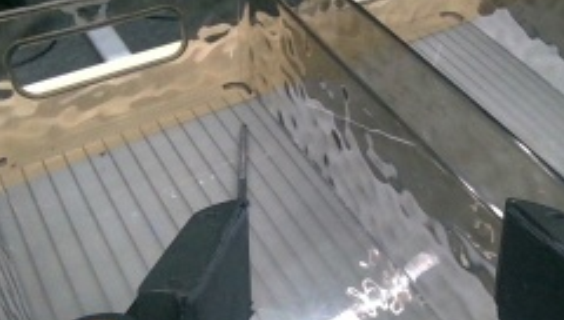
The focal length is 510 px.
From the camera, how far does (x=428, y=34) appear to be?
1.214 ft

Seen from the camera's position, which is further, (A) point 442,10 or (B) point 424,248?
(A) point 442,10

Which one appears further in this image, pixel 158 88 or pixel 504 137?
pixel 158 88

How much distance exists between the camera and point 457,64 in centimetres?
34.8

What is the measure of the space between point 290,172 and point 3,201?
0.139 meters

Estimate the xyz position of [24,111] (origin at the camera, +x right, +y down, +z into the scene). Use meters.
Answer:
(-0.124, -0.023, 0.263)

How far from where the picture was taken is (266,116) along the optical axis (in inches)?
11.78

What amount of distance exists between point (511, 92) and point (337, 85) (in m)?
0.164

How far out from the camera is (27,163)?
27.1cm

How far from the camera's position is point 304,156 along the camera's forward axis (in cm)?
27.9

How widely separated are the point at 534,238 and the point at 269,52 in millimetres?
210

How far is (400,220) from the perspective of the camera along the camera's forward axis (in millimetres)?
220

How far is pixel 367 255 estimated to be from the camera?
240mm

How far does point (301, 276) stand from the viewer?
0.760 ft

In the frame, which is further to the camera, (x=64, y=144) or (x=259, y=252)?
(x=64, y=144)

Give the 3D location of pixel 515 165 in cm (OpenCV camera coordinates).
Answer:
(9.2, 0.2, 19.3)

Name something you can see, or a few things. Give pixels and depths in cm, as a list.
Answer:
- thin metal chopstick (243, 172): 27.1 cm

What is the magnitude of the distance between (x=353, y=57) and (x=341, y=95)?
4.6 centimetres
